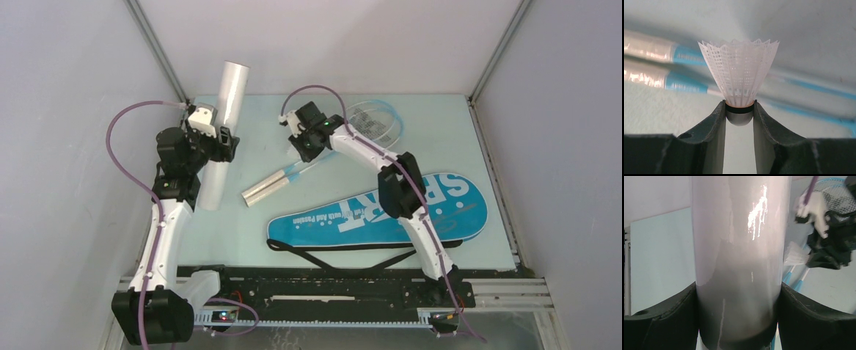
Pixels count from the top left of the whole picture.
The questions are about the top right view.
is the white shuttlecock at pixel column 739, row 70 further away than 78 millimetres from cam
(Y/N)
Y

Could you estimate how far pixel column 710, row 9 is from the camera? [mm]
Its depth is about 179 millimetres.

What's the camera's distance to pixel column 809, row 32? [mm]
Roughly 186 millimetres.

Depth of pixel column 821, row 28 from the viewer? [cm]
Its depth is about 18.4 centimetres.

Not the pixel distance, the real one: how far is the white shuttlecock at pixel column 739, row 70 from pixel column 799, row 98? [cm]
They're about 12.2 centimetres apart.

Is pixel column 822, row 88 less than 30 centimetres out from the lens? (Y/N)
Y

